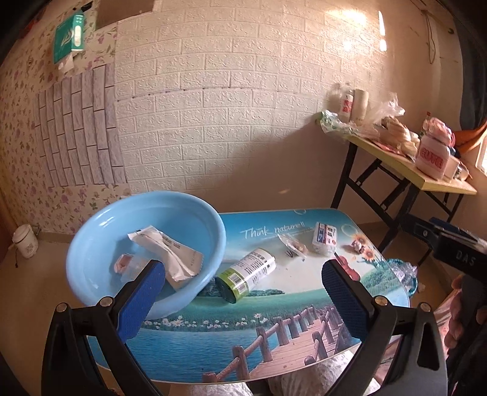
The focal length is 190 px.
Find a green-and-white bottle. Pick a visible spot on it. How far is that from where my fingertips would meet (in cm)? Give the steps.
Where the fingertips would meet: at (242, 255), depth ≈ 13.1 cm
Green-and-white bottle: at (247, 274), depth ≈ 25.2 cm
Ahead = object depth - fingertip depth = 25.2 - 13.1 = 12.1 cm
Right of the fingertips ≈ 0.6 cm
Down from the fingertips ≈ 6.1 cm
Distance = √(ahead² + right² + down²) = √(12.1² + 0.6² + 6.1²) = 13.6 cm
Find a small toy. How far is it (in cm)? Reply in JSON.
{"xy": [358, 245], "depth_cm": 34.5}
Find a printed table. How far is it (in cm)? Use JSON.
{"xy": [274, 308], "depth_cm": 25.0}
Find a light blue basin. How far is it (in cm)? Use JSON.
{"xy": [91, 244], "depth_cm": 23.5}
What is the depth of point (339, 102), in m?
0.691
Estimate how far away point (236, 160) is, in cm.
80.9
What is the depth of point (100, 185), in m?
0.759
